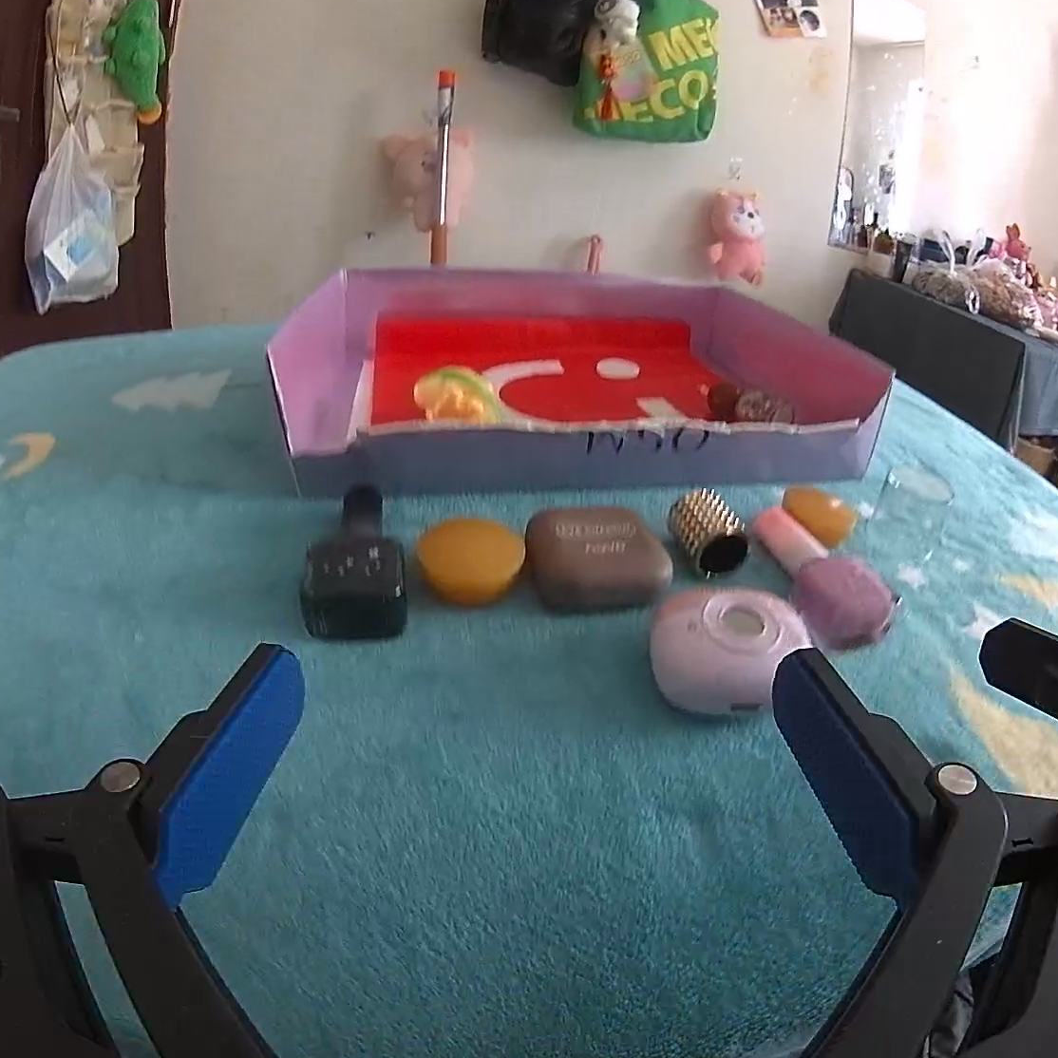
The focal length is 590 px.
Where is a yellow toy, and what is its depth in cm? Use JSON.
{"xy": [457, 394], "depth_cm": 27.9}
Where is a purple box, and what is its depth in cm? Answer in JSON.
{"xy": [588, 461], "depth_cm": 25.6}
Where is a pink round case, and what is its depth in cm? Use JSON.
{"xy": [726, 651], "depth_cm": 15.4}
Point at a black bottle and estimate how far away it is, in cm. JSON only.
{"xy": [352, 579], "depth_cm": 17.6}
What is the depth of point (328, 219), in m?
1.206
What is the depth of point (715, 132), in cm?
121.6
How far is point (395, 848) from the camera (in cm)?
11.7
